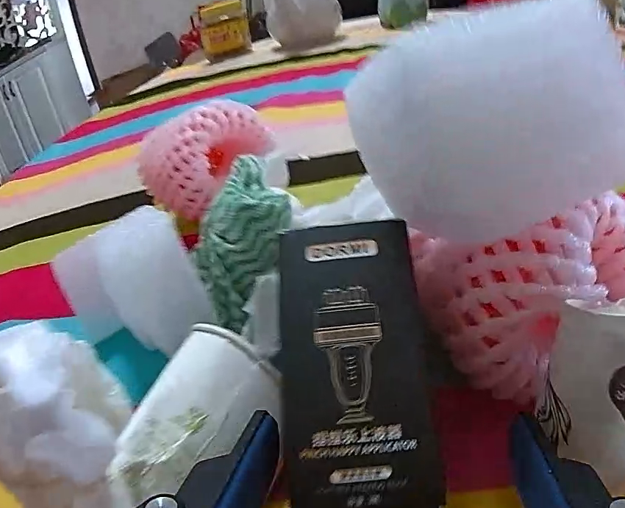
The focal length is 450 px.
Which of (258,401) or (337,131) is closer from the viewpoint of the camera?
(258,401)

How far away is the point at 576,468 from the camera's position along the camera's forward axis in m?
0.077

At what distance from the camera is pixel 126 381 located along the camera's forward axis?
19.8 centimetres

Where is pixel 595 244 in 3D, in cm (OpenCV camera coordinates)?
(8.8, -0.5, 12.2)

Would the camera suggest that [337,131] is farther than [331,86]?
No

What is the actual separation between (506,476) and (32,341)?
162 mm

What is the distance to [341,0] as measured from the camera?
6.887 ft

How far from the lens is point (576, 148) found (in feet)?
0.291

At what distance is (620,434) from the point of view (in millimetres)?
80

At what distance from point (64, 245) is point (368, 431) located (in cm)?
31.9

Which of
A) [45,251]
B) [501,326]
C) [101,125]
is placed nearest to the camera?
[501,326]

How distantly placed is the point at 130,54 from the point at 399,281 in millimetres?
4275

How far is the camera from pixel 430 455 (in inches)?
3.90

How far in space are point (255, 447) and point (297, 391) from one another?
18 mm

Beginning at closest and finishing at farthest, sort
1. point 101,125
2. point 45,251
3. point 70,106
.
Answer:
1. point 45,251
2. point 101,125
3. point 70,106

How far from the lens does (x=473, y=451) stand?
0.134m

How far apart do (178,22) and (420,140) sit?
12.995 ft

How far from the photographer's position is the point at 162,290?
16.8cm

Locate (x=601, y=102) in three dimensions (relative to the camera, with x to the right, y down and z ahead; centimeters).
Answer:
(6.4, -3.8, 8.5)

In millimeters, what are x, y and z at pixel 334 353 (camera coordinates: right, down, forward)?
(5, 26, 117)

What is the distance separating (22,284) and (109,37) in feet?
13.585

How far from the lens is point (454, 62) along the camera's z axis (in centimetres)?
9.1

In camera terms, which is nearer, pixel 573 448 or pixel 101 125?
pixel 573 448
